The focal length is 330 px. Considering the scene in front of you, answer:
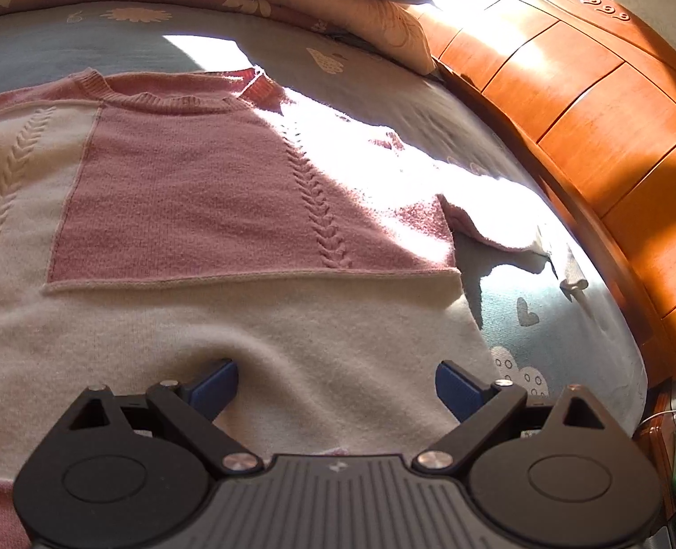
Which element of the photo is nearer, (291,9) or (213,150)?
(213,150)

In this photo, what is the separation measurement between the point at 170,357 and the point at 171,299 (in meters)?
0.032

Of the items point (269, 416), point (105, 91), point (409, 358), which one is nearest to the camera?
point (269, 416)

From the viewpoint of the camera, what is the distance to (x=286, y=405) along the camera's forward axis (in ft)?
0.492

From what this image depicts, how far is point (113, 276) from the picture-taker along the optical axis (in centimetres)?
14.5

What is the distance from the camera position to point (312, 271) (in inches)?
7.92

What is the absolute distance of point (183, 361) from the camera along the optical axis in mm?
139

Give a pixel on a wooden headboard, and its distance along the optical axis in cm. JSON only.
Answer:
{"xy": [587, 119], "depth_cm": 57.3}

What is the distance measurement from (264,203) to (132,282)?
106 mm

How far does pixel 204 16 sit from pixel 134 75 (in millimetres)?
433

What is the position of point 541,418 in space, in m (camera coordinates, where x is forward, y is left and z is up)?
(0.077, -0.059, -0.041)

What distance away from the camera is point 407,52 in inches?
30.87

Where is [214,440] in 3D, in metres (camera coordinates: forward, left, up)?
(0.065, 0.028, -0.038)

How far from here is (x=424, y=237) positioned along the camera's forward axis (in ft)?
0.877

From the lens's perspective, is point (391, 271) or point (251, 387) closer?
point (251, 387)

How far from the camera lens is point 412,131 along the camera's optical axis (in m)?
0.476

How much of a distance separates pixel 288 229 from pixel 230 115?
152 millimetres

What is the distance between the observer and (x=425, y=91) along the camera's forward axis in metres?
0.723
